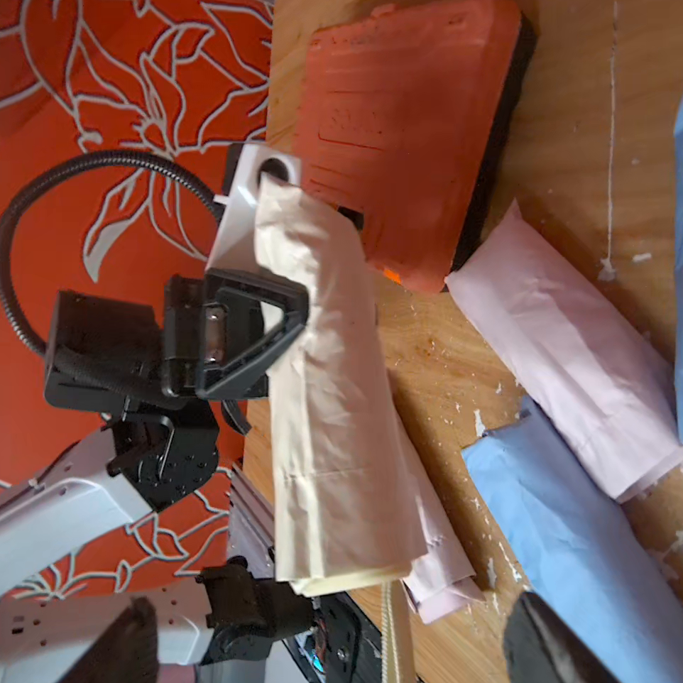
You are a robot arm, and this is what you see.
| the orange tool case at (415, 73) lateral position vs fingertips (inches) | right: 2.2 |
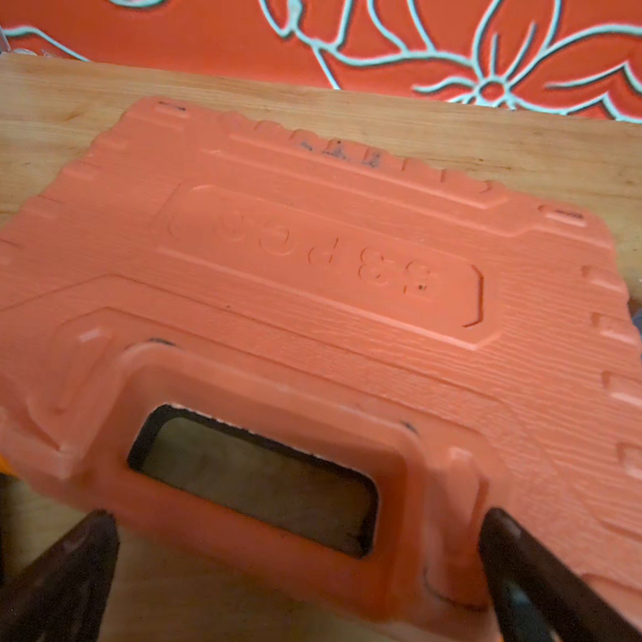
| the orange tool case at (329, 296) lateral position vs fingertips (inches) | right: 0.5 |
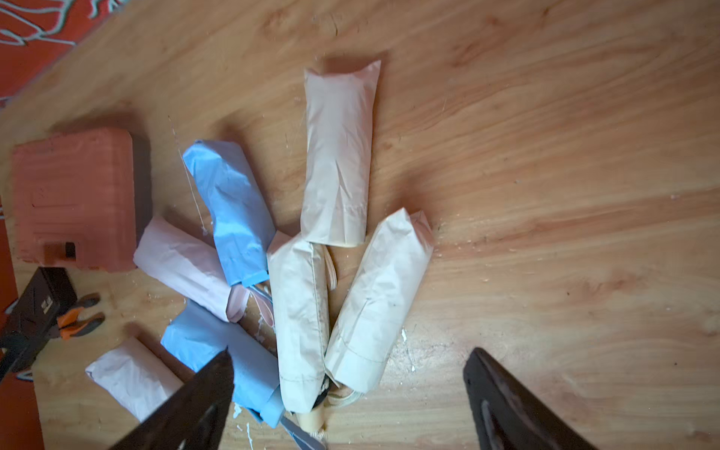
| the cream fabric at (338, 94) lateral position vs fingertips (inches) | left: 0.6 |
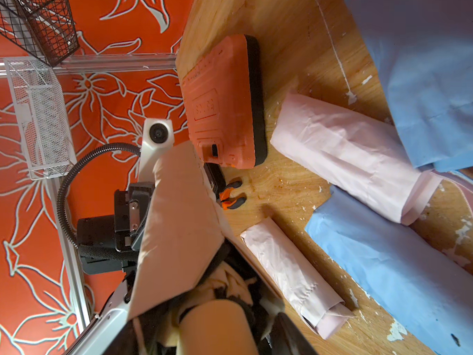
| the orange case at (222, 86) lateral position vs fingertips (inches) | right: 0.7 |
